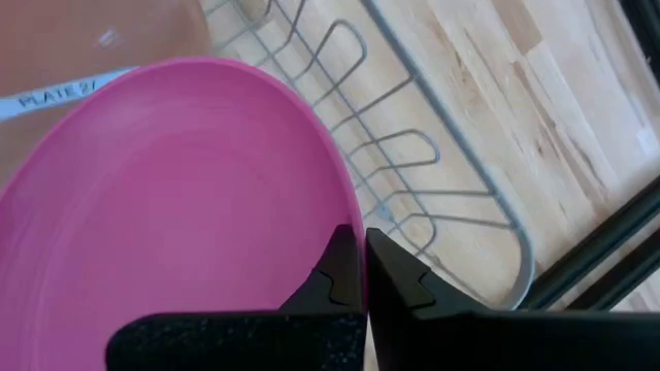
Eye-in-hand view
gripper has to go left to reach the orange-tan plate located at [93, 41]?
yep

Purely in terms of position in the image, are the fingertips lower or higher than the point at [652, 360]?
higher

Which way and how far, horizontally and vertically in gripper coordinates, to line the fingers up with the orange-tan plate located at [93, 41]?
left by 0.207 metres; up by 0.072 metres

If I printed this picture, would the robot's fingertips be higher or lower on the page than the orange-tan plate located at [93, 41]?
lower

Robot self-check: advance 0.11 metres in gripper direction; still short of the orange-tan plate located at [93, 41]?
yep

